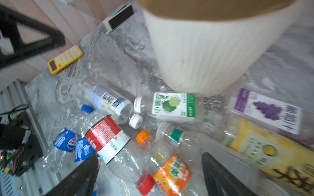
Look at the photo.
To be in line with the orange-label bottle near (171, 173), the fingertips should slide 4 centimeters right.
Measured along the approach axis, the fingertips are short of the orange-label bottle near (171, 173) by 4 centimeters.
